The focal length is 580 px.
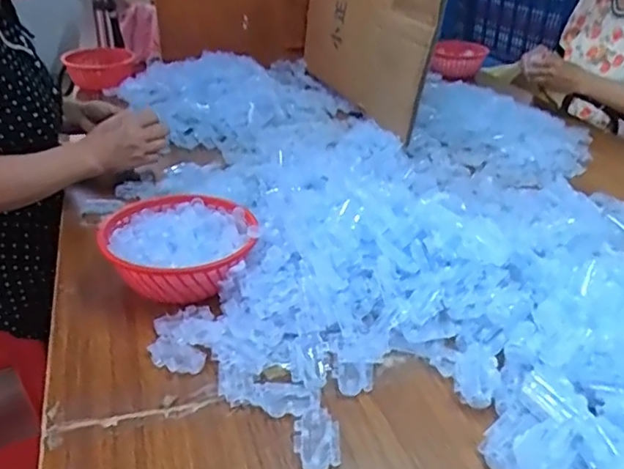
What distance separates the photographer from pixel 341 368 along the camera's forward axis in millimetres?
643

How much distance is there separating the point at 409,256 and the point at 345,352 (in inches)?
6.71

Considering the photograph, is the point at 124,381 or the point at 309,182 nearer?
the point at 124,381

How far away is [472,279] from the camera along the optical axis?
0.74 m

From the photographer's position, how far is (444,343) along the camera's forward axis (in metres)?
0.69

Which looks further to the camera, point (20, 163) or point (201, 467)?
point (20, 163)

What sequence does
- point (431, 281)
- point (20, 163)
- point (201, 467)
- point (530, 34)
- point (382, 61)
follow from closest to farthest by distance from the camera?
point (201, 467), point (431, 281), point (20, 163), point (382, 61), point (530, 34)

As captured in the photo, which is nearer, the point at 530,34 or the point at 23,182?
the point at 23,182

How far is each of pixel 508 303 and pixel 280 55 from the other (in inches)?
42.77

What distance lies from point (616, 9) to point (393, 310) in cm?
109.4

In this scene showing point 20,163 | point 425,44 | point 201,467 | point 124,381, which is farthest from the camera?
point 425,44

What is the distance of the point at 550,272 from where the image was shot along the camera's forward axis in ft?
2.44

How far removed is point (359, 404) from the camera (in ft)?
2.00

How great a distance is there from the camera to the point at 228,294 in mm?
728

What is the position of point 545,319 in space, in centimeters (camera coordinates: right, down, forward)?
(27.0, 9.9, 66.9)

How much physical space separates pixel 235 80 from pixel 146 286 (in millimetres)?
725

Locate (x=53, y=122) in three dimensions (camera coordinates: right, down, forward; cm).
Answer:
(-41.9, -18.1, 93.6)

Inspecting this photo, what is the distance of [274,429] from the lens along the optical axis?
581 mm

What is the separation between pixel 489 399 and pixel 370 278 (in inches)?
8.02

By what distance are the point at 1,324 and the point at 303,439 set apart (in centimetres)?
67.2

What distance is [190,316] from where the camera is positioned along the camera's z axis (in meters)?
0.70

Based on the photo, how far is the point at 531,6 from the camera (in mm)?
2576

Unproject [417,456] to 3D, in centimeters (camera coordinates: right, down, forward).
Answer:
(10.2, 21.5, 55.9)
